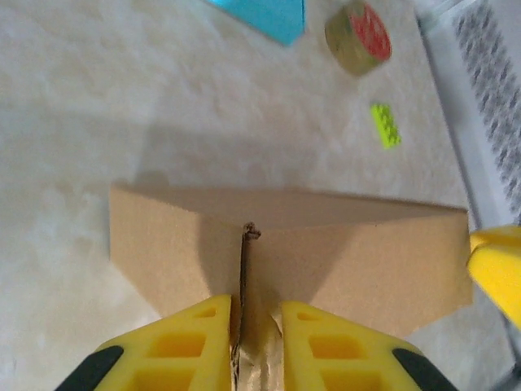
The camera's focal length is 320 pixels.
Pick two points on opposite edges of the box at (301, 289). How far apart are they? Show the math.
Actual size ≈ 17.8 cm
Opposite edges: (134, 284), (472, 296)
Apparent size = √((472 − 134)² + (296 − 284)²) = 338 px
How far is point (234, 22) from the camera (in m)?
0.34
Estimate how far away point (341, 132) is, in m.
0.40
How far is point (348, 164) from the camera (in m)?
0.39
